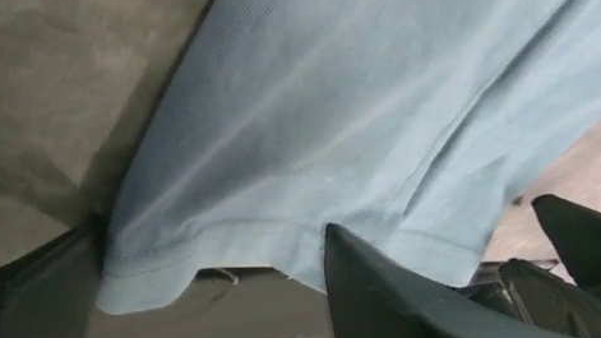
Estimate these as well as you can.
Fingertips: closer than 160 mm to the cloth at x=417, y=31? Yes or no? yes
